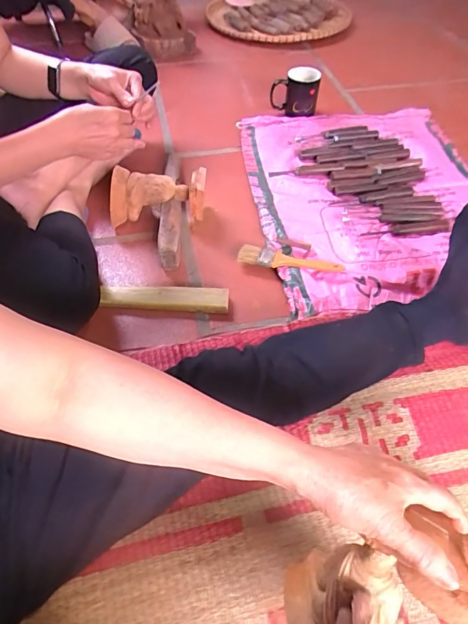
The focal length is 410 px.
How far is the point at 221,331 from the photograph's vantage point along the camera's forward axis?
25.26 inches

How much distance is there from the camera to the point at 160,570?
1.492 feet

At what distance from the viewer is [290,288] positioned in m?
0.685

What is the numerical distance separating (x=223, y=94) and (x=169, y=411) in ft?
3.238

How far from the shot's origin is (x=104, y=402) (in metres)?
0.309

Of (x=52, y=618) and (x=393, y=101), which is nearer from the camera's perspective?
(x=52, y=618)

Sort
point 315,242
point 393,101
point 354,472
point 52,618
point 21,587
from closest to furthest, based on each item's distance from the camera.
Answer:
point 354,472 < point 21,587 < point 52,618 < point 315,242 < point 393,101

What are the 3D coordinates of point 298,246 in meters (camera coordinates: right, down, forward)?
(0.114, -0.117, 0.733)

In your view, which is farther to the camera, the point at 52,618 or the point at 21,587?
the point at 52,618

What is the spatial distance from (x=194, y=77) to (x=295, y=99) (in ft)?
1.088

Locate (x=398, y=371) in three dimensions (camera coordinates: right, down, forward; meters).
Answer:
(0.239, 0.086, 0.594)

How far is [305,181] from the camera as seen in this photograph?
0.862 m

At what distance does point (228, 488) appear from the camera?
502 mm

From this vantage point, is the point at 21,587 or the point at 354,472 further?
the point at 21,587

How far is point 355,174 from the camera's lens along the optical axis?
0.862 metres

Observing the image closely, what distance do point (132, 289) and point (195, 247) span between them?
0.525 ft

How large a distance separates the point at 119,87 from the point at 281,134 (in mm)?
447

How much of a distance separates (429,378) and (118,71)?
64.5 cm

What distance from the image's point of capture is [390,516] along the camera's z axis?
0.968 feet

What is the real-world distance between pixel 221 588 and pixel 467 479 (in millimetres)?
326

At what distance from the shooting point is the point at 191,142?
3.608ft

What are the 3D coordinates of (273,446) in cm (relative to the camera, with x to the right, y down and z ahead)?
(3.0, 10.3, 31.3)

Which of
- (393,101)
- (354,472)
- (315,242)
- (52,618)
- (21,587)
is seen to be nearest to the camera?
(354,472)
